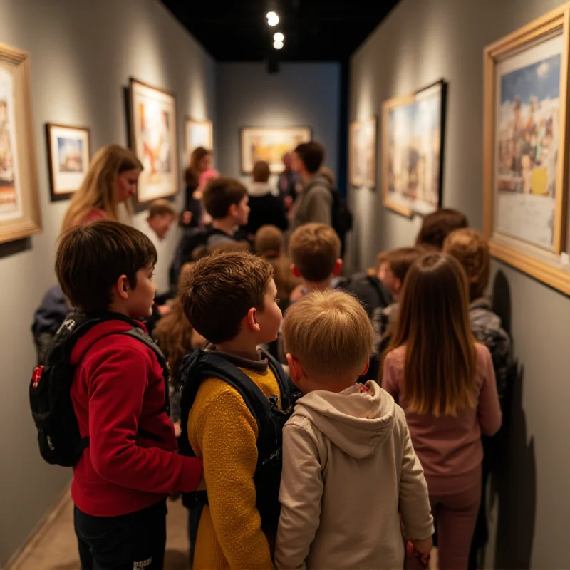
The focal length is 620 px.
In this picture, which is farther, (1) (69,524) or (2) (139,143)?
(2) (139,143)

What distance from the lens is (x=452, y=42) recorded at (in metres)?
3.82

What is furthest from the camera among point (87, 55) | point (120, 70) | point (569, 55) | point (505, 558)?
point (120, 70)

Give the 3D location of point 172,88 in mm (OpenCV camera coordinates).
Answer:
(-1229, -2137, 6746)

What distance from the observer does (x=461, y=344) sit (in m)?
2.04

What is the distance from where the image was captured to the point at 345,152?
438 inches

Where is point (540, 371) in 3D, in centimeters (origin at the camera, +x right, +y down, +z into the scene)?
(97, 33, 235)

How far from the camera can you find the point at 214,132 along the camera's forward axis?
36.4ft

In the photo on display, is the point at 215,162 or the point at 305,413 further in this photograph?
the point at 215,162

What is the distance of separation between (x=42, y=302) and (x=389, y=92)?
4.67 metres

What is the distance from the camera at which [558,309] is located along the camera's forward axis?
2.18 m

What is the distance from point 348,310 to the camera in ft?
4.60

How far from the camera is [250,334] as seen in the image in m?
1.47

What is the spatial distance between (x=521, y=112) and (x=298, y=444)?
183 cm

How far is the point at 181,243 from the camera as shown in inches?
147

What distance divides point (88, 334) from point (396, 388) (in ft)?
3.57

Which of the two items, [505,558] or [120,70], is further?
[120,70]

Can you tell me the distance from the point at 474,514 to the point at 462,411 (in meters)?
0.45

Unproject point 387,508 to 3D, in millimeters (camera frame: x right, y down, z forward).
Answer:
(245, 531, 1473)

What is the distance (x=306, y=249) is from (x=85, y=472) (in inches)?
49.7

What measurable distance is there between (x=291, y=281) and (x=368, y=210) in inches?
208

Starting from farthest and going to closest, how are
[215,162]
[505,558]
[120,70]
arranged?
1. [215,162]
2. [120,70]
3. [505,558]

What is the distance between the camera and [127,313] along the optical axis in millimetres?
1676
